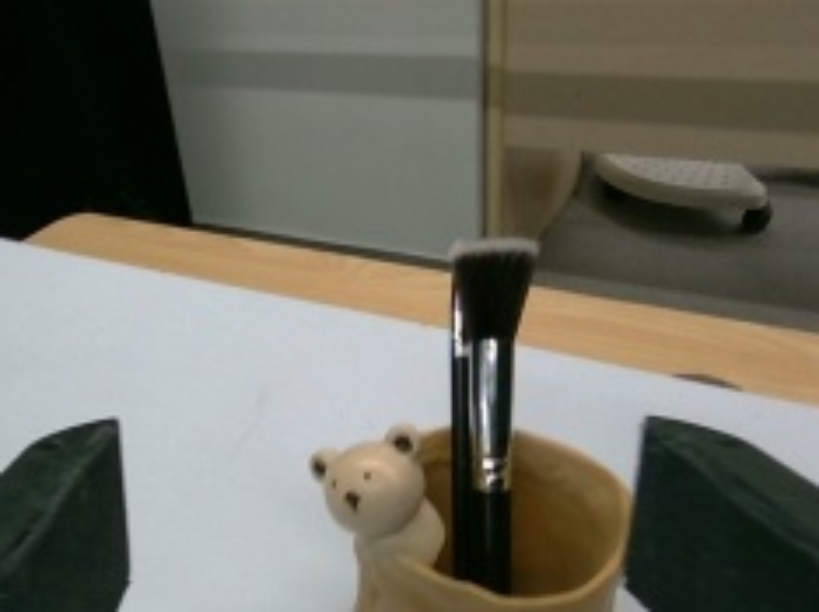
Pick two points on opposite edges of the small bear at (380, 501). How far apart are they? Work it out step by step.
Physical size ~ 3.2 cm
Edge pixels: (362, 444), (398, 557)
Size in the image = sqrt((398 - 362)**2 + (557 - 444)**2) = 119 px
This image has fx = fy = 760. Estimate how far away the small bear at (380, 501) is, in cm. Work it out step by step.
Distance from the camera = focal length * physical size / size in the image = 760 * 3.2 / 119 = 20.4 cm
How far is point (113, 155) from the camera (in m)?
1.584
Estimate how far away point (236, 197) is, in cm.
175.0
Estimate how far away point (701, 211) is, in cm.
178.6
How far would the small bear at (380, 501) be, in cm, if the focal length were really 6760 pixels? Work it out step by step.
Distance from the camera = focal length * physical size / size in the image = 6760 * 3.2 / 119 = 181.8 cm
